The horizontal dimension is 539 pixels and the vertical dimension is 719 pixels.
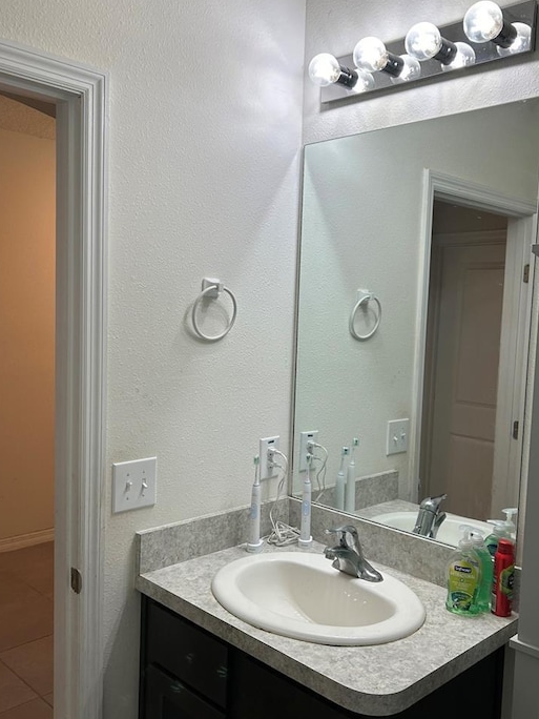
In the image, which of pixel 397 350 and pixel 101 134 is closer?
pixel 101 134

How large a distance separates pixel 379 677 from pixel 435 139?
126 centimetres

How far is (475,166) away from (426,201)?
16 cm

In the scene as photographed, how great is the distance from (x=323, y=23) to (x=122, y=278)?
96 cm

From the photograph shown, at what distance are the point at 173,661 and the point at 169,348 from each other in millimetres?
758

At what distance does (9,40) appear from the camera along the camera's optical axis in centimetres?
144

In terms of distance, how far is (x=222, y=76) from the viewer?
183 centimetres

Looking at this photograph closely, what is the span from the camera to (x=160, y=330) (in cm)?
174

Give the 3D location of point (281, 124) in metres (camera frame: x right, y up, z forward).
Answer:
(0.03, 0.66, 1.99)

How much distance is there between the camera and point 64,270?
163cm

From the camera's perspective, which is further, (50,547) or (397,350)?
(50,547)

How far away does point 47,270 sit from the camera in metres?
4.01

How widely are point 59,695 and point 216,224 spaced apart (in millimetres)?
1249

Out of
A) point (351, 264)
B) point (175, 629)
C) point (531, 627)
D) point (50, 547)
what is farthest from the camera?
point (50, 547)

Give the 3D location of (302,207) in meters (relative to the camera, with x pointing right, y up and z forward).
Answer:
(0.10, 0.44, 2.06)

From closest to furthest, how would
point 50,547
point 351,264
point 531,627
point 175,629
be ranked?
point 531,627 → point 175,629 → point 351,264 → point 50,547

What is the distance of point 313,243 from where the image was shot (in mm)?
2046

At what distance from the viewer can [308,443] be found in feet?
6.79

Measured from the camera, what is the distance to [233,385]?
1.93m

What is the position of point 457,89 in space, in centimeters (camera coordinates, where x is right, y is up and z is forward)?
(46, 66, 171)

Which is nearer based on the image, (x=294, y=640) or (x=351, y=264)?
(x=294, y=640)

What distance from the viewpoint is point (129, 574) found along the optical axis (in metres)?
1.74

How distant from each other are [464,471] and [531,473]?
15.7 inches
